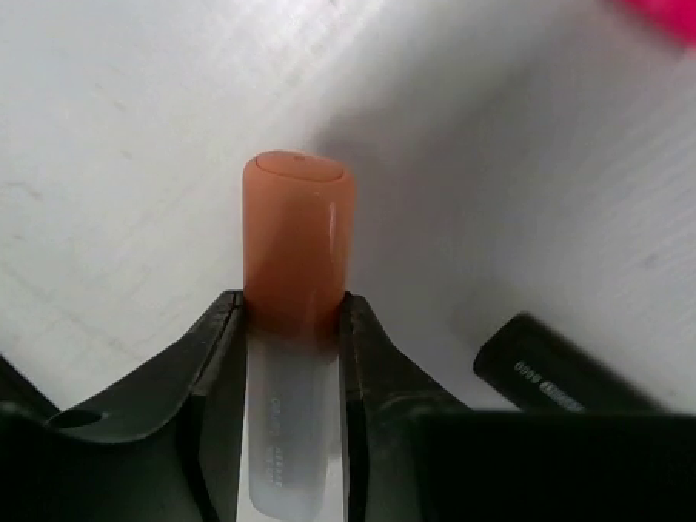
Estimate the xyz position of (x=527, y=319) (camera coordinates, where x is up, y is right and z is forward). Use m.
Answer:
(-0.016, 0.049, 0.168)

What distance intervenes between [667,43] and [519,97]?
33mm

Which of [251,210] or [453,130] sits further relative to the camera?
[453,130]

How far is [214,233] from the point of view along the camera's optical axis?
0.576ft

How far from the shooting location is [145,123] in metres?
0.163

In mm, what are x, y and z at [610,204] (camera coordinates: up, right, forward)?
(15, 67, 156)

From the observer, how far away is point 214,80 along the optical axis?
6.11 inches

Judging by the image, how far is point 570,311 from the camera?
17.1cm

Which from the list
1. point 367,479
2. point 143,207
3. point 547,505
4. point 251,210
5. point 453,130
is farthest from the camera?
point 143,207

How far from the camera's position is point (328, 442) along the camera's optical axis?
0.544ft

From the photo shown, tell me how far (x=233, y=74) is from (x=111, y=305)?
0.288ft

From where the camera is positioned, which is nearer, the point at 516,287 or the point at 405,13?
the point at 405,13

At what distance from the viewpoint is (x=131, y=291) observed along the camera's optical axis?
0.189 meters

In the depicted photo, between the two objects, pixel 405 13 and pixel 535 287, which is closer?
pixel 405 13

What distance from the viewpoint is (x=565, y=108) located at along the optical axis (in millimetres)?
147

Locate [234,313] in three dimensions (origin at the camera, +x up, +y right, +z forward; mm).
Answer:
(-11, -24, 126)

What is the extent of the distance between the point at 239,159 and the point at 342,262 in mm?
51

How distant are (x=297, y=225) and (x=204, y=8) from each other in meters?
0.066

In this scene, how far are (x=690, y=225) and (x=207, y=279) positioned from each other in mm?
133

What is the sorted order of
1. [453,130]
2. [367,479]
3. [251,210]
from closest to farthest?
[367,479] → [251,210] → [453,130]

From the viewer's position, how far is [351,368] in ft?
0.325

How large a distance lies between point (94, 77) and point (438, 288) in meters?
0.112

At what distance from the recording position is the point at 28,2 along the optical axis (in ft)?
0.499
